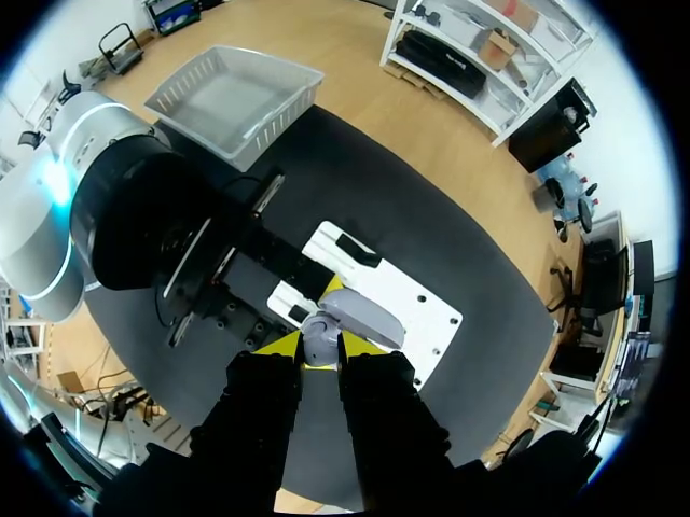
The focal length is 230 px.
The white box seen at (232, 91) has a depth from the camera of 39.3cm.
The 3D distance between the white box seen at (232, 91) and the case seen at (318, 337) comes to 54.5cm.
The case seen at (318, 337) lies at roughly 11.7cm from the camera.
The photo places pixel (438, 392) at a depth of 32.6cm.
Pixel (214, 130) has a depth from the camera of 37.2cm.
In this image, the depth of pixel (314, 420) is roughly 30.3cm.
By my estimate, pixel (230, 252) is 12.2cm from the camera.
